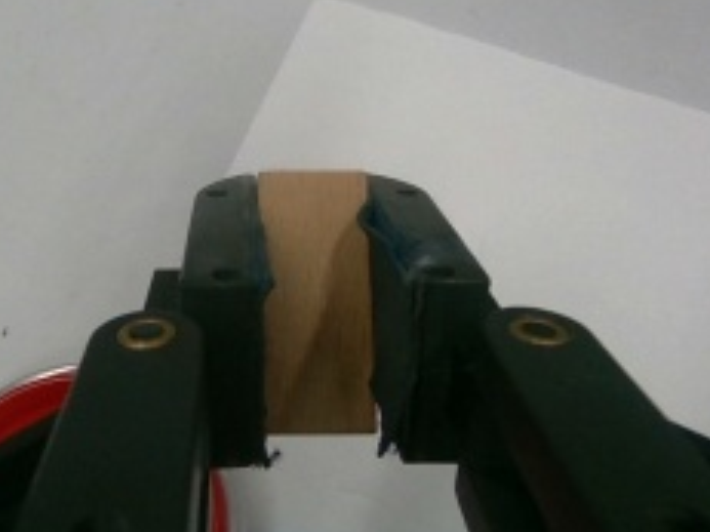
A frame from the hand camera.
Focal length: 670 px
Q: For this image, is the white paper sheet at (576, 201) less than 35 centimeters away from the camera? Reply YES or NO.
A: YES
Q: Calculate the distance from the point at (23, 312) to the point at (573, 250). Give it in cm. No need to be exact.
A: 15 centimeters
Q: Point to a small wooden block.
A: (318, 296)
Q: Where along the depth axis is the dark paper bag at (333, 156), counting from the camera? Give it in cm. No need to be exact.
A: I can't see the dark paper bag here.
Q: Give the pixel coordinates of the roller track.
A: This image doesn't seem to have a roller track in it.
